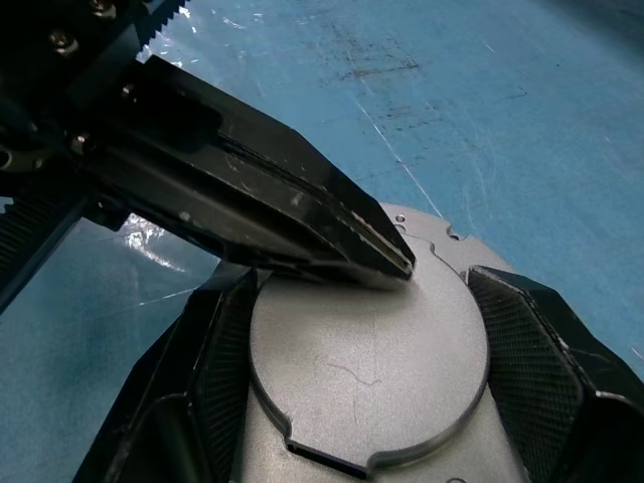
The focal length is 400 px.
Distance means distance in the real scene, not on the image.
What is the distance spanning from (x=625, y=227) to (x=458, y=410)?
0.534ft

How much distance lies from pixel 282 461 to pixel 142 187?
0.187 feet

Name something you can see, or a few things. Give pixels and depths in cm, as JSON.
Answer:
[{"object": "smooth light-grey lid", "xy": [366, 366], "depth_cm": 7.9}]

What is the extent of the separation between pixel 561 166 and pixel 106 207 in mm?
211

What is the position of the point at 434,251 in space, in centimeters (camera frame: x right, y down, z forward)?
(3.1, 0.2, 10.6)

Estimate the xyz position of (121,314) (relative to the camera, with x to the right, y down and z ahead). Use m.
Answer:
(-0.069, 0.025, 0.139)

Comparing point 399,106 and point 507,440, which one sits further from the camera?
point 399,106

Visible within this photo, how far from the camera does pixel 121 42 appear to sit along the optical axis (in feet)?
0.236

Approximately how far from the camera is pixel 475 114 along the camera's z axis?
0.227m

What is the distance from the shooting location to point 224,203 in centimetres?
7.7

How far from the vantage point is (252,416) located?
0.078 metres

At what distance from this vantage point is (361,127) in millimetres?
212

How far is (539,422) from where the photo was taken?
0.226 ft

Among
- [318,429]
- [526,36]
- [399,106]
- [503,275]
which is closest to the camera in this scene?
[318,429]

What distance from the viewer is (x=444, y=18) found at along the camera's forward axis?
0.301 meters

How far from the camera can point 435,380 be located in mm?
78

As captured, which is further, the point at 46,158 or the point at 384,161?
the point at 384,161
